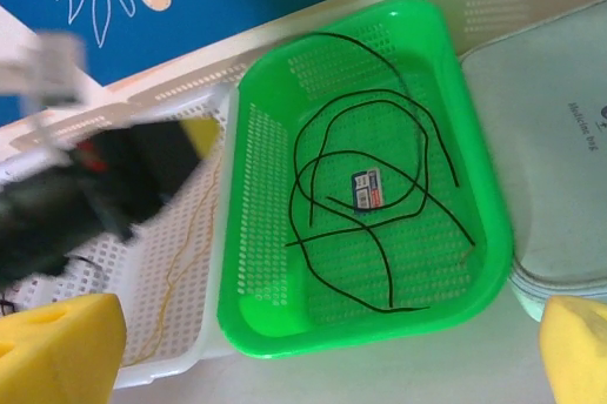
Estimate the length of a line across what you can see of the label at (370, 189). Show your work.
Actual size: about 3.3 cm
Edge pixels: (353, 192), (381, 188)
Apparent size = sqrt((381 - 353)^2 + (192 - 188)^2) = 28 px
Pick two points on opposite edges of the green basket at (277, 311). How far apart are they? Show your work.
Actual size: about 25.8 cm
Edge pixels: (227, 224), (484, 143)
Apparent size = sqrt((484 - 227)^2 + (224 - 143)^2) = 269 px
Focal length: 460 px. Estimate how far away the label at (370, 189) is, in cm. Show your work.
Depth = focal length * actual size / apparent size = 460 * 3.3 / 28 = 54.2 cm
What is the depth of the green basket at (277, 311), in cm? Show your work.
Depth = focal length * actual size / apparent size = 460 * 25.8 / 269 = 44.1 cm
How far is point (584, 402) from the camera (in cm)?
8.0
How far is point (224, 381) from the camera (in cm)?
48.6
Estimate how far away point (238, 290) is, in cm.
43.3
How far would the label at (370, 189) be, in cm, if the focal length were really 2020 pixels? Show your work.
Depth = focal length * actual size / apparent size = 2020 * 3.3 / 28 = 238.1 cm
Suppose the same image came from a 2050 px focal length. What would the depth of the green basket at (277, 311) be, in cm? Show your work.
Depth = focal length * actual size / apparent size = 2050 * 25.8 / 269 = 196.6 cm
